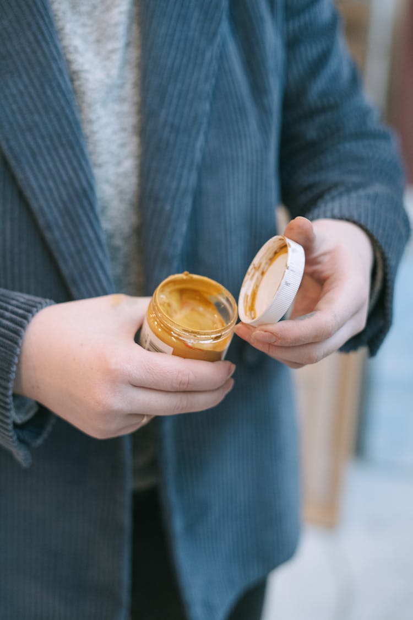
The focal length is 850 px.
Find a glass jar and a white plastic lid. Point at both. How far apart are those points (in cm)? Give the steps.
Glass jar: at (190, 318), depth ≈ 56.6 cm
White plastic lid: at (271, 281), depth ≈ 56.1 cm
Difference across the image ≈ 5.9 cm
Depth difference = 56.6 - 56.1 = 0.5 cm
Straight-line distance = √(difference across the image² + depth difference²) = √(5.9² + 0.5²) = 5.9 cm
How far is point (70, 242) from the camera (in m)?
0.58
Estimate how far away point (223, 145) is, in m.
0.61
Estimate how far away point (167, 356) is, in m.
0.53
